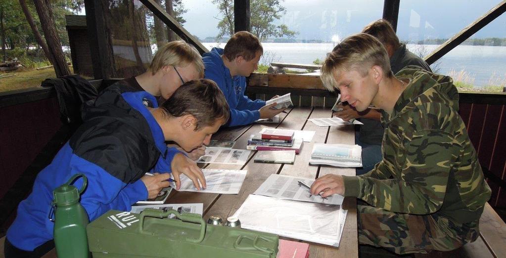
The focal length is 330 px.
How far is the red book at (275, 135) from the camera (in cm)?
211.5
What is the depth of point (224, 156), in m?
1.905
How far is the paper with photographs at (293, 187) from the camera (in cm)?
141.0
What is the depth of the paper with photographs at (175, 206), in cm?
125.7
